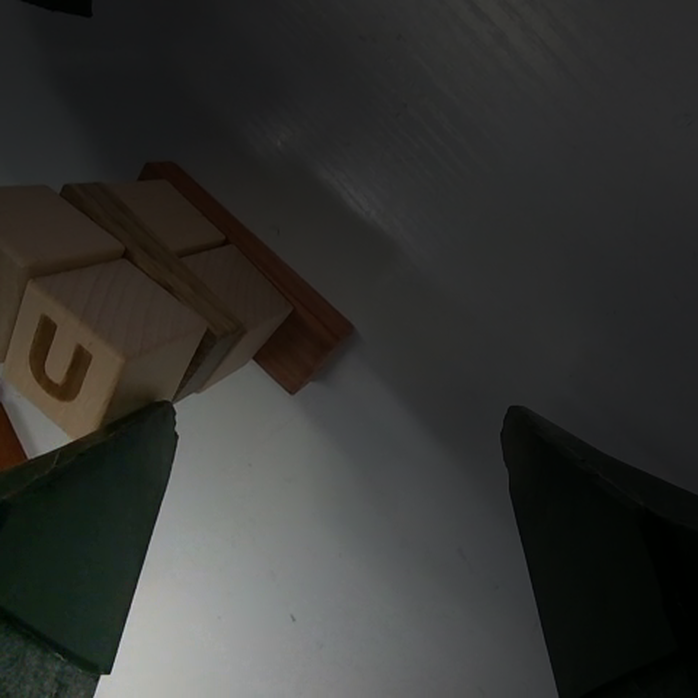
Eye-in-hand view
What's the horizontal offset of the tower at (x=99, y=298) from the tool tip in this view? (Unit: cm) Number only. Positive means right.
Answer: -5.4
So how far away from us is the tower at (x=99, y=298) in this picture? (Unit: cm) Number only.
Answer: 13.0
